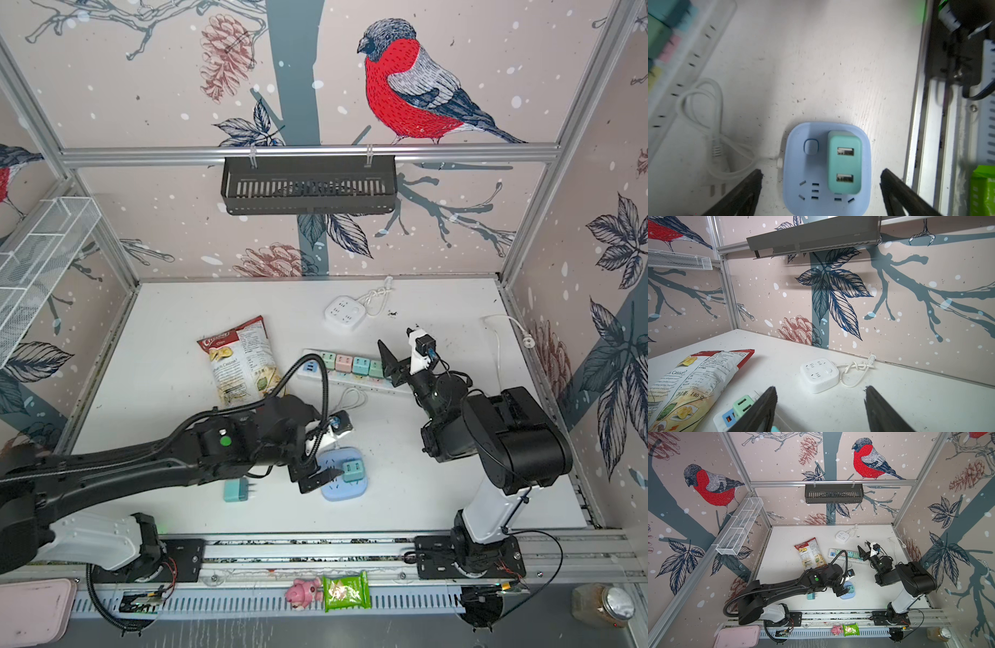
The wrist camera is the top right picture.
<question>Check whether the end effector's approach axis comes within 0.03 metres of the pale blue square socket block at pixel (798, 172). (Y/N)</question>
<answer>N</answer>
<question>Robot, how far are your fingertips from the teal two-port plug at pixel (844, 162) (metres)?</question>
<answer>0.022</answer>
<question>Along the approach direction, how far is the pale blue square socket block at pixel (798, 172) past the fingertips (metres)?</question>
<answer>0.029</answer>
